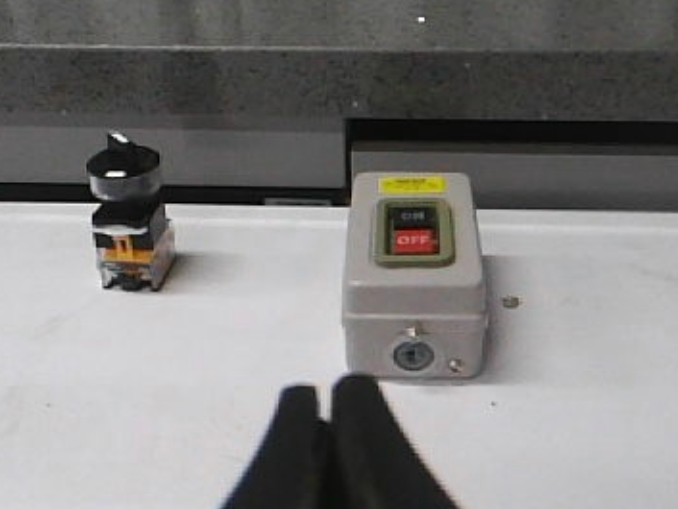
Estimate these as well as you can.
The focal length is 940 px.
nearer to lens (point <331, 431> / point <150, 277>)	point <331, 431>
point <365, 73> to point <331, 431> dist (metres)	0.404
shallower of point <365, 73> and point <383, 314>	point <383, 314>
